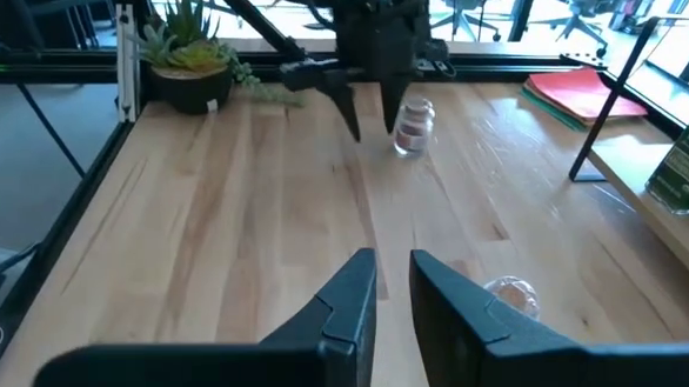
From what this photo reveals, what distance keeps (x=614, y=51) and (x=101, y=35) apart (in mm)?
3864

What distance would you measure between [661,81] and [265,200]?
3.31m

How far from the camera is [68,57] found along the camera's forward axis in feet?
1.96

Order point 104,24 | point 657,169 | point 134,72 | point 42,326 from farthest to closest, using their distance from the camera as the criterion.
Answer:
point 104,24, point 134,72, point 657,169, point 42,326

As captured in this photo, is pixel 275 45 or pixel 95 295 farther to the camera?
pixel 275 45

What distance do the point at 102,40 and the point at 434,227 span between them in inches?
130.69

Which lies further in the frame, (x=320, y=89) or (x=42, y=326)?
(x=320, y=89)

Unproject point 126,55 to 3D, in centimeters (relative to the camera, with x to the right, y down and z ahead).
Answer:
(-28.0, -17.7, 50.0)

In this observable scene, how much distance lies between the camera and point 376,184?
41.8cm

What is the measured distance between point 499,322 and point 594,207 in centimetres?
41.8

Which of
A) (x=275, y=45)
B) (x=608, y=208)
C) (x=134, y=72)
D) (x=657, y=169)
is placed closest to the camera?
(x=657, y=169)

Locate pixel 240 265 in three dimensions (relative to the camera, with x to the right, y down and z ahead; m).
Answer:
(-0.089, 0.062, 0.331)

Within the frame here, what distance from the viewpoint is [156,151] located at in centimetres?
45.1

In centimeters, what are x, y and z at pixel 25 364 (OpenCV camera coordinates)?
(-21.6, 11.5, 26.2)

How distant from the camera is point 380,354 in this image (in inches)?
10.75

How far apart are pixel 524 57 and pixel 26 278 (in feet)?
2.45

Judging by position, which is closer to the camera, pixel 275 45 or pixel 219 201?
pixel 219 201

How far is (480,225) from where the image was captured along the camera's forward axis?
37.6 centimetres

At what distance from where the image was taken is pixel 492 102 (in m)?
0.57

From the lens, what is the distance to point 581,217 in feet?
1.28

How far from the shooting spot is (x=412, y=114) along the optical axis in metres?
0.43

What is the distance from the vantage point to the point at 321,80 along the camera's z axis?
384 millimetres

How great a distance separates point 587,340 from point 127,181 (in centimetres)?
45.2
